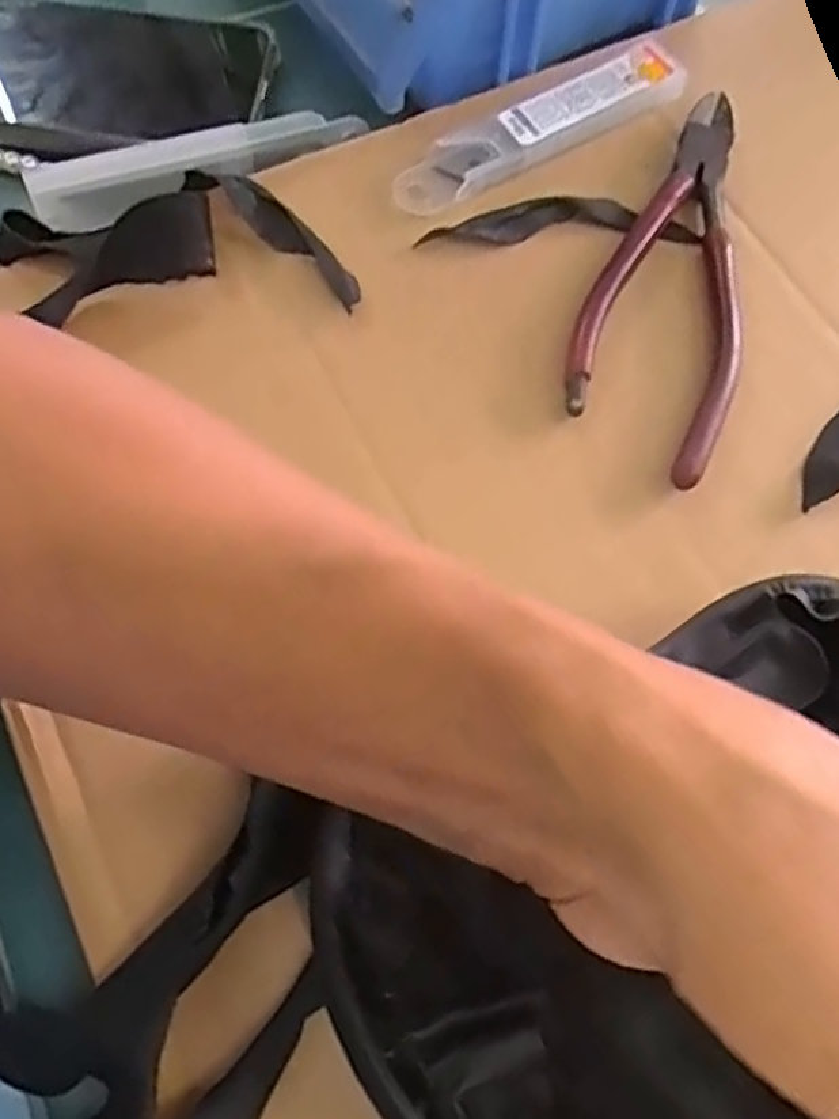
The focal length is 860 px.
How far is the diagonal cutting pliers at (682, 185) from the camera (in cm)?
30.6
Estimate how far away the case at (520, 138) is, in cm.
33.0
